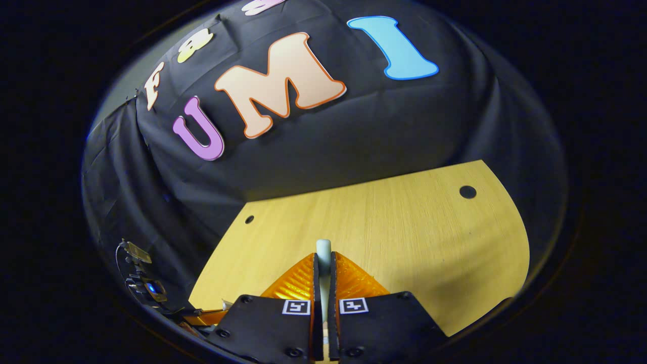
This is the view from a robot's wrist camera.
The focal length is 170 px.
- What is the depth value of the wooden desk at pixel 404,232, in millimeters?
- Close to 348 mm.
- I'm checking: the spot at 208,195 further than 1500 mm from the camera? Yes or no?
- No.
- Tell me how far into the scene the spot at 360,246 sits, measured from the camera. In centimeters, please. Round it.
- Roughly 37 cm from the viewpoint.
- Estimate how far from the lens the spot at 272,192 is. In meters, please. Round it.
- Its depth is about 0.71 m.
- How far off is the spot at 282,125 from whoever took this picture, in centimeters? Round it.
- The depth is 49 cm.
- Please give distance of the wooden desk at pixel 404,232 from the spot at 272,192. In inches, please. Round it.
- I get 23 in.
